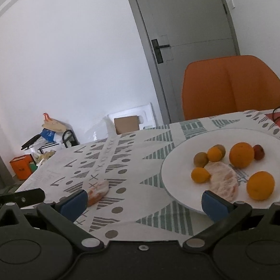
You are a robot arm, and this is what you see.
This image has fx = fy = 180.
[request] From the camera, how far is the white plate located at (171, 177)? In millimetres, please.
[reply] 257 mm
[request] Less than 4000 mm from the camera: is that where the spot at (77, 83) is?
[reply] yes
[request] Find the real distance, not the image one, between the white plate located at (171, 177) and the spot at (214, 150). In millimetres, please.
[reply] 87 mm
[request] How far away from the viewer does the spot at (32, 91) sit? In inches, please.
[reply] 72.3 in
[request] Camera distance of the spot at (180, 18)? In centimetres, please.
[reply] 133.8 cm
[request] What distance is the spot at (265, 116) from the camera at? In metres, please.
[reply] 0.370 m
